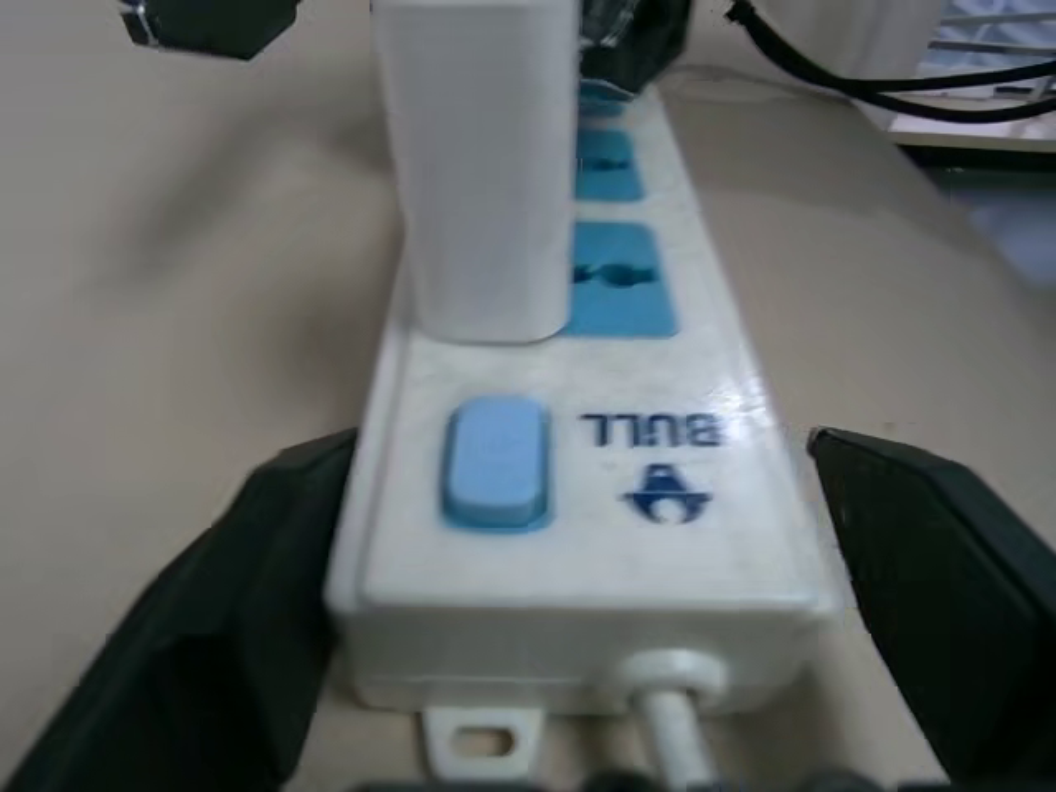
How far is the long white power strip away from the small white cube charger? I need it in centimetres. A rough figure will do. Digits only. 5
the depth at the satin blue switch? I need it in centimetres. A rough figure will do. Digits only. 8
Need depth of the small white cube charger from the camera. I need it in centimetres. A rough figure will do. Digits only. 8
